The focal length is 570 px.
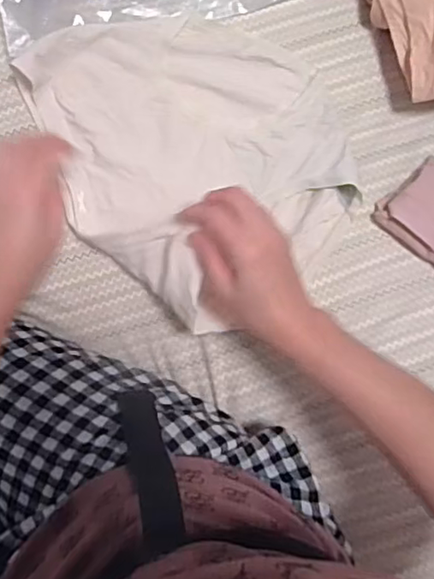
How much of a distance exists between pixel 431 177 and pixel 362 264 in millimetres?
114

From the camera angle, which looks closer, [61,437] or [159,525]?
[159,525]

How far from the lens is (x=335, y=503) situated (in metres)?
0.630

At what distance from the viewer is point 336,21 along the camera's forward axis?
23.24 inches

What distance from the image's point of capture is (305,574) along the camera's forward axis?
326mm

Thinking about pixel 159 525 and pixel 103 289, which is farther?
pixel 103 289

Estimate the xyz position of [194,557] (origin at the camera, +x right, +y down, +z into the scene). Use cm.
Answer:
(-1.6, 16.5, 40.1)

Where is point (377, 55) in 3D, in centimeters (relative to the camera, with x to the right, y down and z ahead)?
(17.6, -25.6, 59.4)

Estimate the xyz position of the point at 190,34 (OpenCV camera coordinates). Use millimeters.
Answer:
(-27, -263, 549)

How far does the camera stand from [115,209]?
556 millimetres

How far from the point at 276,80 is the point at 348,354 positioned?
0.290 m

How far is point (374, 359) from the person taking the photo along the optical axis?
0.472 meters

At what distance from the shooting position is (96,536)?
17.51 inches

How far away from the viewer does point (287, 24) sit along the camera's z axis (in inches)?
22.91

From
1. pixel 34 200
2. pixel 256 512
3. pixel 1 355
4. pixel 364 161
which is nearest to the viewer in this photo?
pixel 34 200

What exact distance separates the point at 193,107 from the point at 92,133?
10.8 cm

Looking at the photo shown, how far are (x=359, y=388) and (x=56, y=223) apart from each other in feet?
0.890

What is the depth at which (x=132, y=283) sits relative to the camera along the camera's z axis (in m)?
0.586

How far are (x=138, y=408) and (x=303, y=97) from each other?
0.351 meters

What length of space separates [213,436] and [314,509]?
10.4 centimetres

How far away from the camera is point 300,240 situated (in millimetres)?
596

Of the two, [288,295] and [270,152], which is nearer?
[288,295]

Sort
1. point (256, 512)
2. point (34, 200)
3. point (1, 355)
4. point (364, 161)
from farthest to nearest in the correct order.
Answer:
point (364, 161)
point (1, 355)
point (256, 512)
point (34, 200)
